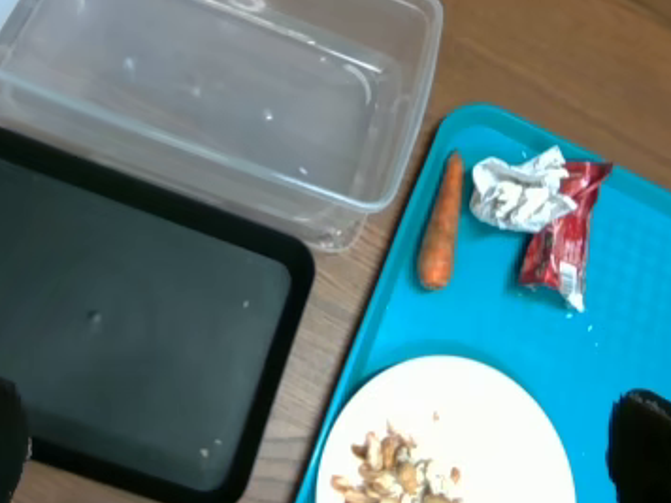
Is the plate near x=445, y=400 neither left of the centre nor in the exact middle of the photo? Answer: yes
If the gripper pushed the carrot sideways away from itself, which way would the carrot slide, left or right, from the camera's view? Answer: right
